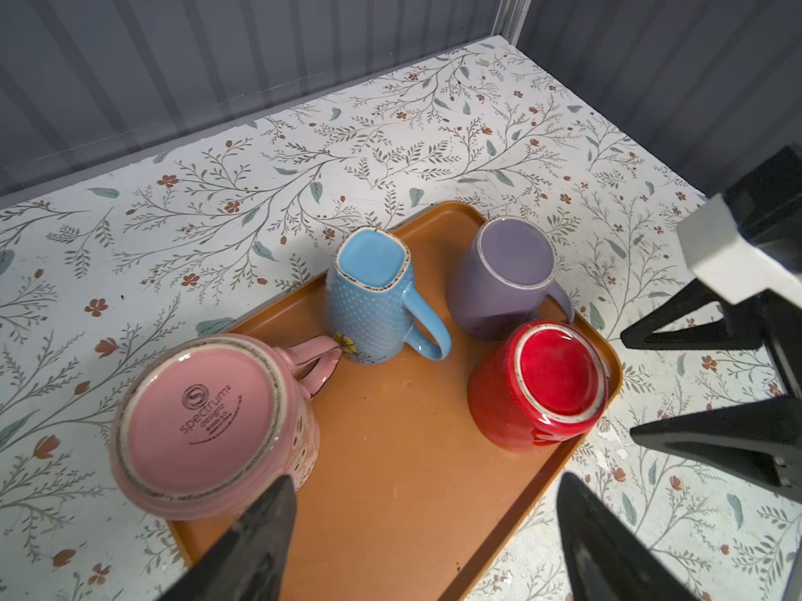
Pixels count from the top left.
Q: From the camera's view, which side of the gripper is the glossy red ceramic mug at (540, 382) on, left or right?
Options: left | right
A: right
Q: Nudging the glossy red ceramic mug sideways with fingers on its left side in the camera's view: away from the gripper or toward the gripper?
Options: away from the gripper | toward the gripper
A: away from the gripper
